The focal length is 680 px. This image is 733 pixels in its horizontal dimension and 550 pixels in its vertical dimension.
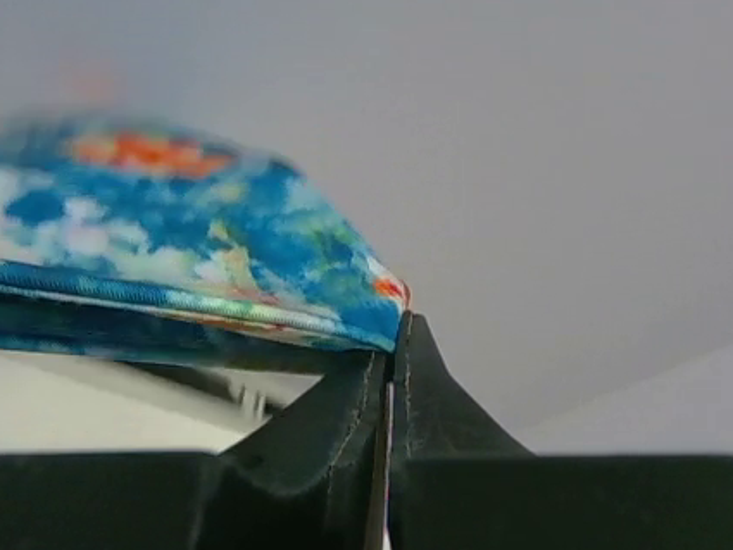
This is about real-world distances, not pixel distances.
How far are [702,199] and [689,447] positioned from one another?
0.665ft

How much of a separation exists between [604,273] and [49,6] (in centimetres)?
33.8

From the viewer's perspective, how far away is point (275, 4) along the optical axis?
300 millimetres

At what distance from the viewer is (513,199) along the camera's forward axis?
0.382 meters

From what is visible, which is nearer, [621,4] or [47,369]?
[621,4]

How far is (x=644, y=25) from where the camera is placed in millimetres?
284

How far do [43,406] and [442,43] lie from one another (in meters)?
0.371

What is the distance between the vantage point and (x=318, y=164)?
38.1 centimetres

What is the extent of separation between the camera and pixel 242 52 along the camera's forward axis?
32.5 centimetres

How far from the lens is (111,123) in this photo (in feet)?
1.236

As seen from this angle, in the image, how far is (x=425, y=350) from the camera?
0.395 feet

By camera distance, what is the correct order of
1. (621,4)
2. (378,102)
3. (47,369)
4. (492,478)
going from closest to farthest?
(492,478) → (621,4) → (378,102) → (47,369)

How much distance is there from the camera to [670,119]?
323 millimetres

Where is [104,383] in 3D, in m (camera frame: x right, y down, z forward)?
(-0.193, 0.080, 0.524)

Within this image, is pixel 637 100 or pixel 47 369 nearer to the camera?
pixel 637 100

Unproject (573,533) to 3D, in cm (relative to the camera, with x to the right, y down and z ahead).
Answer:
(1.0, 1.2, 3.1)

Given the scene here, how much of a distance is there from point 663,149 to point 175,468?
352 millimetres

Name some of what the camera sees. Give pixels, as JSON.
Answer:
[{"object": "skirt", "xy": [126, 240]}]
